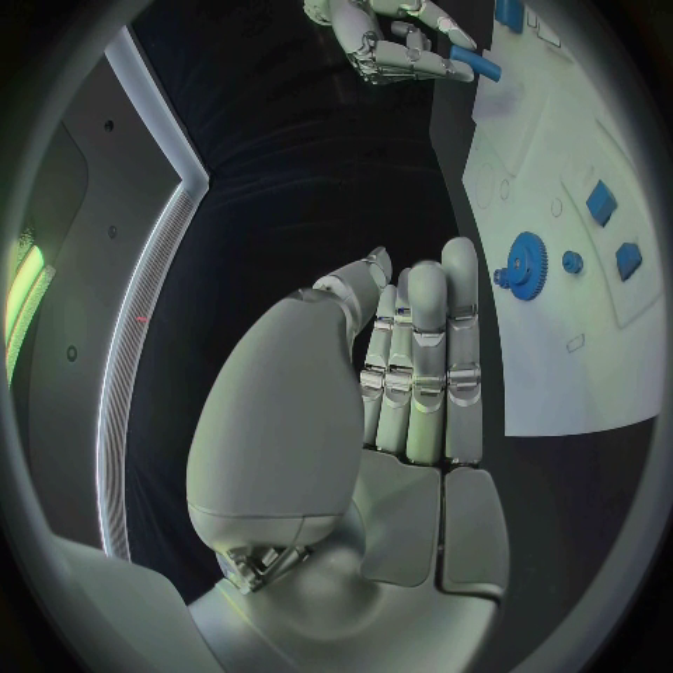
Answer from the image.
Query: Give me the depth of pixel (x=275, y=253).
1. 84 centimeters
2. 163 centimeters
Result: 1
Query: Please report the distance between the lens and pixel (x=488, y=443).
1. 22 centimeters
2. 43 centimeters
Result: 1
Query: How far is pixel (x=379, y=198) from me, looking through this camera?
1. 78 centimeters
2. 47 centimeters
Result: 1
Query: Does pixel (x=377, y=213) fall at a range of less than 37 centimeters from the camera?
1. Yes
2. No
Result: 2
